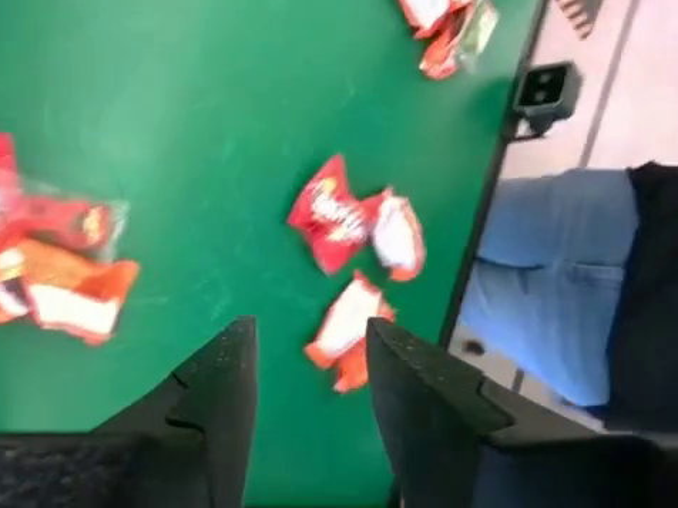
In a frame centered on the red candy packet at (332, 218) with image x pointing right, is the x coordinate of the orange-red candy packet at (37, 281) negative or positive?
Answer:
negative
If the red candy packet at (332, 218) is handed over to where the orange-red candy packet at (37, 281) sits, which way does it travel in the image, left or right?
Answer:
left
